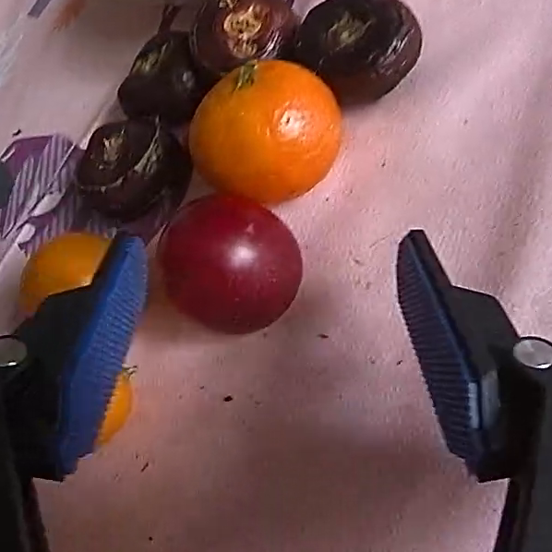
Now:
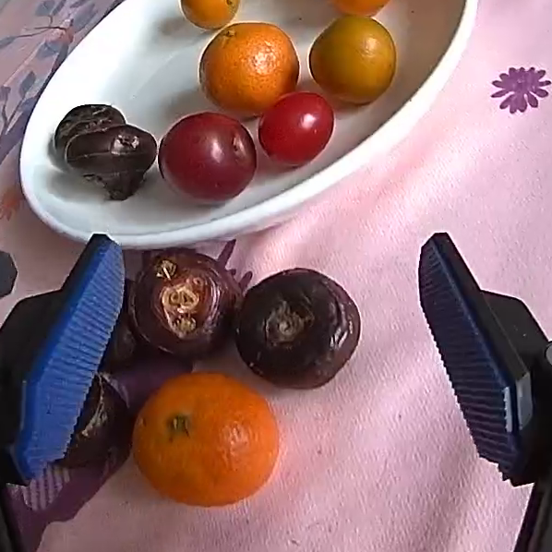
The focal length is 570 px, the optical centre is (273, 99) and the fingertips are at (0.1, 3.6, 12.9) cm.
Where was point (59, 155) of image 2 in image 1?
out of view
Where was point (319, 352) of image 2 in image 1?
[382, 49]
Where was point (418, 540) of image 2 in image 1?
[494, 243]
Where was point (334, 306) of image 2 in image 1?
[396, 11]
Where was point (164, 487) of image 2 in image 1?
[221, 171]
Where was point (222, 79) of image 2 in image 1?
out of view
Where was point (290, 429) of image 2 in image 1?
[351, 144]
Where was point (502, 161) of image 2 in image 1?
out of view
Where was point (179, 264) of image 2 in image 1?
out of view
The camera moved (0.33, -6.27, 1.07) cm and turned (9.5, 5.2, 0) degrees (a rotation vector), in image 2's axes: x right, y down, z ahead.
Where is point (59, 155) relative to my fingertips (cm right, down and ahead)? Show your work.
Match in image 1: out of view, so can't triangulate
Estimated depth ≈ 30.1 cm
Right of the camera ≈ -11.9 cm
Down from the camera ≈ 3.1 cm
From the fingertips = (right, down, depth) − fingertips = (-11.9, 3.1, 30.1) − (0.1, 3.6, 12.9) = (-12.0, -0.5, 17.2) cm
If I closed now, would that point be between the fingertips? no
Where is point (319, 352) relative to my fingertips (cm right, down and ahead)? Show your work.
Match in image 1: (382, 49)
Lens distortion: too large to triangulate
Estimated depth ≈ 16.0 cm
Right of the camera ≈ 1.4 cm
Down from the camera ≈ 7.6 cm
From the fingertips = (right, down, depth) − fingertips = (1.4, 7.6, 16.0) − (0.1, 3.6, 12.9) = (1.3, 4.0, 3.1) cm
If I closed now, would that point be between the fingertips? no
